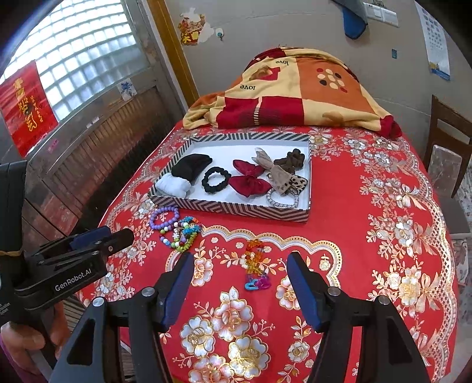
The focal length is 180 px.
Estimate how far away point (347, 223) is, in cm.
26.4
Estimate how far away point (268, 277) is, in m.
0.243
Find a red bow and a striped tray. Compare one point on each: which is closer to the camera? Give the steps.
Red bow: at (248, 184), depth ≈ 33.2 cm
Striped tray: at (298, 214), depth ≈ 26.9 cm
Depths: 26.9 < 33.2
Answer: striped tray
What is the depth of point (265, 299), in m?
0.226
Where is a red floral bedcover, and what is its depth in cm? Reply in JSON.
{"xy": [374, 234], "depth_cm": 23.8}
